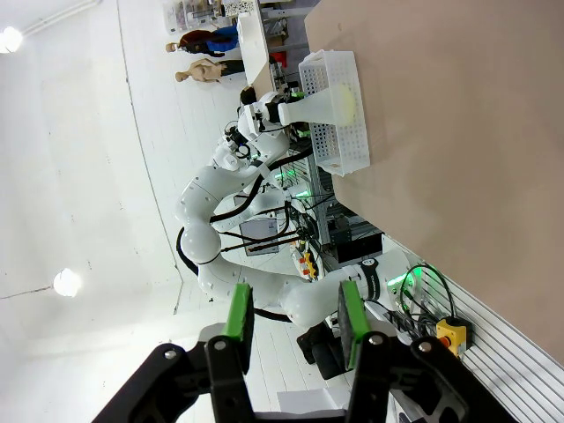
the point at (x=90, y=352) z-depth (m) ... 3.395
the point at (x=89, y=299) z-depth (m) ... 4.181
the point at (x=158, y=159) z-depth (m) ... 3.906
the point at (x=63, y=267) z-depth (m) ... 3.929
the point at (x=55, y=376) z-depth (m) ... 2.963
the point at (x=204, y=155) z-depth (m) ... 4.028
